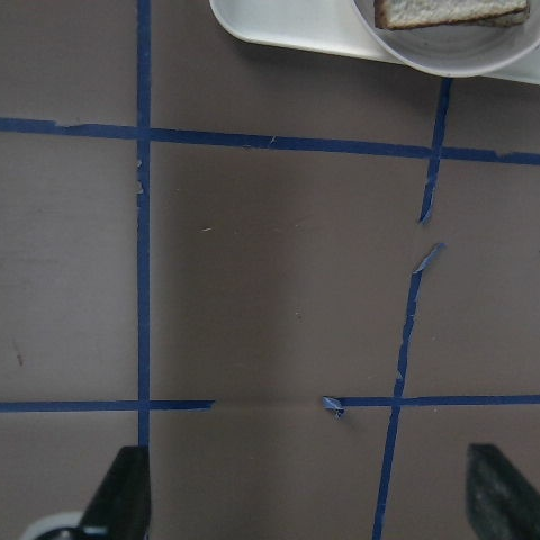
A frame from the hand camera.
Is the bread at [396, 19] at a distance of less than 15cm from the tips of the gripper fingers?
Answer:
no
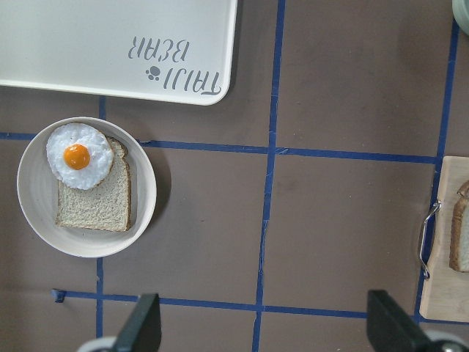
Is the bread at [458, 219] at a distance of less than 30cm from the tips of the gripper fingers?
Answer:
no
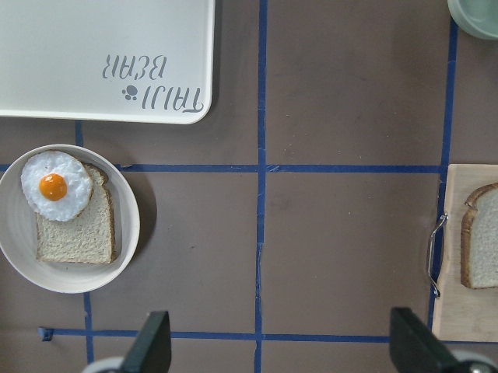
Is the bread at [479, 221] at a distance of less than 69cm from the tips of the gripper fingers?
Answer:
yes
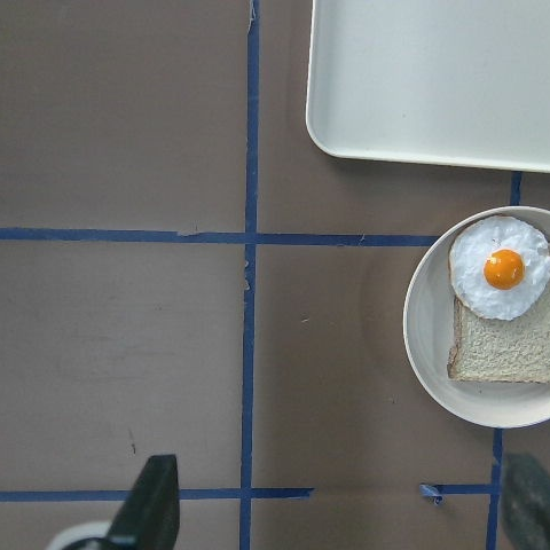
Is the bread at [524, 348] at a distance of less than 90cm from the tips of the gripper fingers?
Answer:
yes
